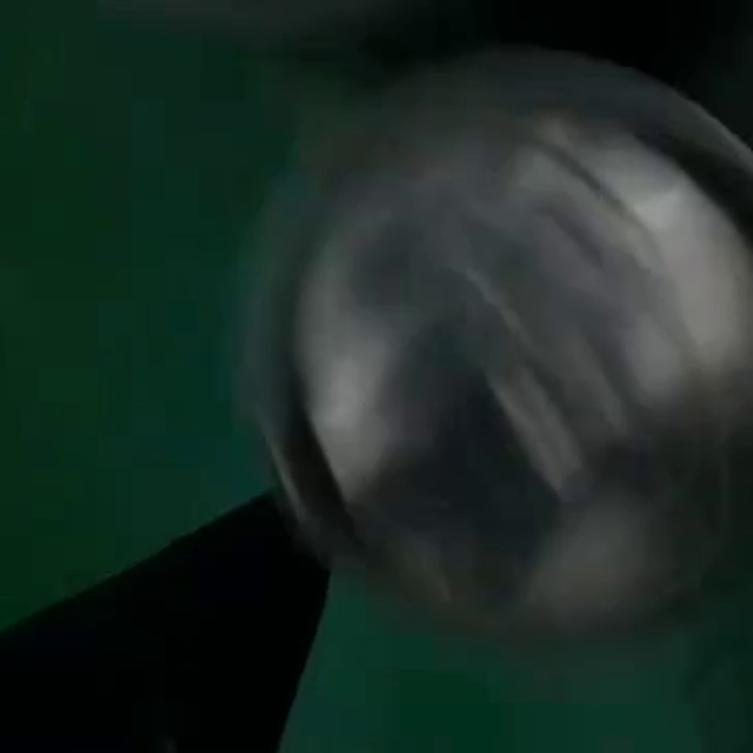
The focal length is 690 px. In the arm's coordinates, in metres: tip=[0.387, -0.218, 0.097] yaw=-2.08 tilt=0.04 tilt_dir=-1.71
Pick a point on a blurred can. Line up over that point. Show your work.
Blurred can: pixel (519, 356)
Where the gripper would land: (534, 494)
Gap right in the picture: about -0.007 m
Gap up in the picture: about 0.033 m
Picture right, in the arm's axes = (cos(yaw), sin(yaw)) = (cos(-2.08), sin(-2.08)) = (-0.487, -0.873)
Picture up, in the arm's axes = (-sin(yaw), cos(yaw)) = (0.873, -0.487)
Move = gap right * picture right + gap up * picture up = -0.007 * (-0.487, -0.873) + 0.033 * (0.873, -0.487) = (0.032, -0.010) m
New position = tip + move = (0.387, -0.218) + (0.032, -0.010) = (0.419, -0.228) m
Length of the move = sqrt(0.032^2 + (-0.010)^2) = 0.034 m
Lined up before the move (within 0.02 m)? 0.034 >= 0.02, so no
